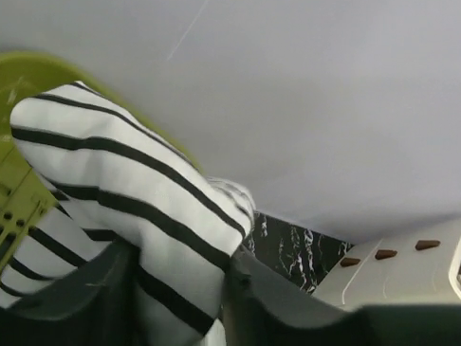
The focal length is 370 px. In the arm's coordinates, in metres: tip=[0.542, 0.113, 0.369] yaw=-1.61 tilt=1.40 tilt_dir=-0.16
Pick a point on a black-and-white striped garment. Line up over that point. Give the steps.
Black-and-white striped garment: pixel (119, 182)
Where the gripper would land: (180, 234)
Offset right in the image: about -0.035 m
Offset up in the image: about 0.005 m
Image right, in the arm's axes = (cos(yaw), sin(yaw)) = (cos(-1.61), sin(-1.61)) = (-0.039, -0.999)
Image up, in the arm's axes = (-sin(yaw), cos(yaw)) = (0.999, -0.039)
Move = offset right * image right + offset up * image up = -0.035 * (-0.039, -0.999) + 0.005 * (0.999, -0.039) = (0.006, 0.035) m
Goal = tip + move = (0.542, 0.113) + (0.006, 0.035) = (0.548, 0.148) m
Length of the move = sqrt(0.006^2 + 0.035^2) = 0.036 m
Lined up already (within 0.02 m)? 0.036 >= 0.02, so no
